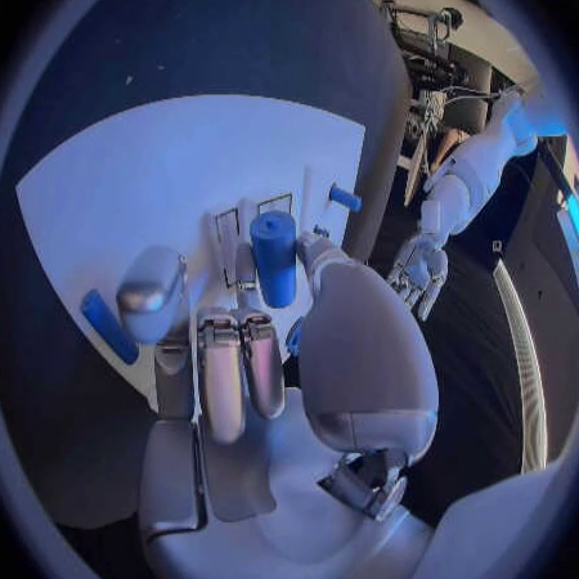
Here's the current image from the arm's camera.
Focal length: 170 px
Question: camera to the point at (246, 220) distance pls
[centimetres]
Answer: 13.2 centimetres

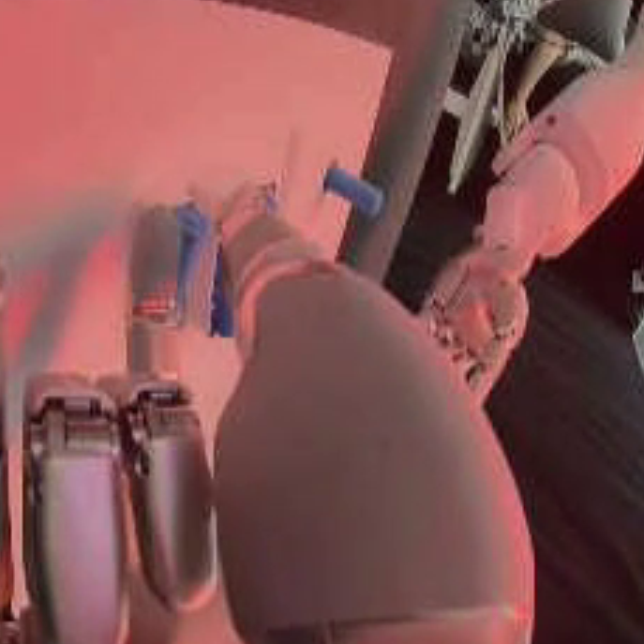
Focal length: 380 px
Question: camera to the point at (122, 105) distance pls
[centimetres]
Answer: 11.3 centimetres

